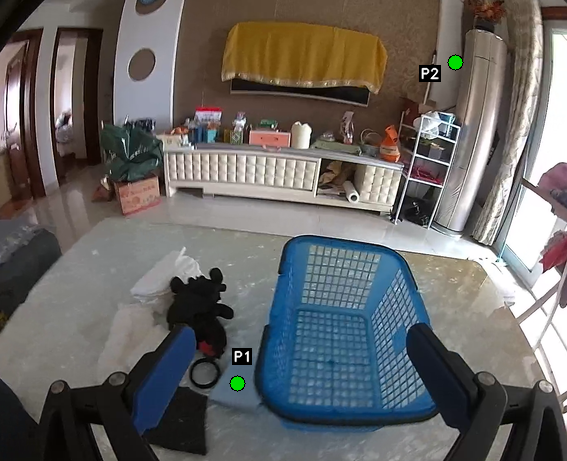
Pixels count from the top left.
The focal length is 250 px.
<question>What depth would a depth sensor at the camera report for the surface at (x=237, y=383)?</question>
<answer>approx. 28.0 centimetres</answer>
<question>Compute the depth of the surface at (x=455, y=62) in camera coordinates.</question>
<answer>approx. 126.7 centimetres</answer>
